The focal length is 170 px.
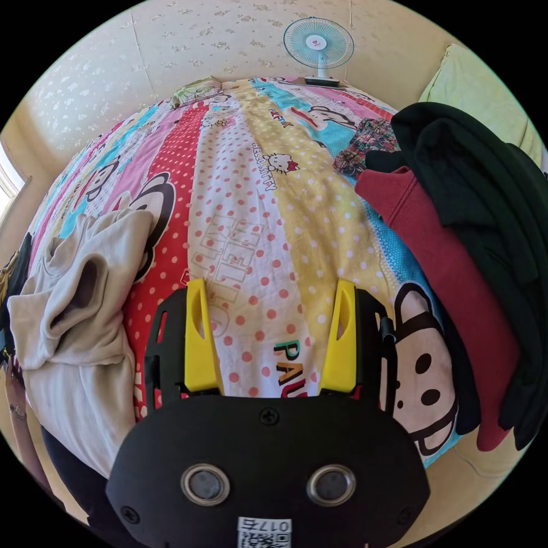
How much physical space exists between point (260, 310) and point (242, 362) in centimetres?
4.6

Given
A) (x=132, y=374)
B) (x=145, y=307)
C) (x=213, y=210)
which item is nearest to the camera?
(x=132, y=374)

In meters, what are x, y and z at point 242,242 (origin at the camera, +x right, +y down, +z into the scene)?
(-0.032, -0.032, 0.171)

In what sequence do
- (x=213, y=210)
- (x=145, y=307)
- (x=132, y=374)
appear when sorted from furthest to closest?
(x=213, y=210), (x=145, y=307), (x=132, y=374)

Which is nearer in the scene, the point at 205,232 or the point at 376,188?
the point at 376,188

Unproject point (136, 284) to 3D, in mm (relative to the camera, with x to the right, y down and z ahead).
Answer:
(-153, 9, 156)

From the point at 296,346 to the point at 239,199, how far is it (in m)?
0.172

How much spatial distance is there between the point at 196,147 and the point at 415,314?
416 millimetres

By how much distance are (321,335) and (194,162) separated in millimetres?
304

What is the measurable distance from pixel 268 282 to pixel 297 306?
3.3 centimetres

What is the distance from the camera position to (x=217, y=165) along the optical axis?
0.761 ft

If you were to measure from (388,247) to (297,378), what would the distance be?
6.53 inches

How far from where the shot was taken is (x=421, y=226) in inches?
4.28

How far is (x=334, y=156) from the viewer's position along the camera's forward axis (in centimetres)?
22.9

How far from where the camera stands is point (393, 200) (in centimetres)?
12.2

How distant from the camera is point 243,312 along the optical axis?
0.460 feet

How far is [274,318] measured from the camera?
13.5cm

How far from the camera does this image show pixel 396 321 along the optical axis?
0.452 ft

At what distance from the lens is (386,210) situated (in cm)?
13.1

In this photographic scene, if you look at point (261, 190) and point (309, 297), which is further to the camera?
point (261, 190)

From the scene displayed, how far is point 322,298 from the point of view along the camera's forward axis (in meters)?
0.148

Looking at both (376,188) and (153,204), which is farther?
(153,204)

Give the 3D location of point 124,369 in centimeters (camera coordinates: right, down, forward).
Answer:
(-13.7, 8.6, 10.6)
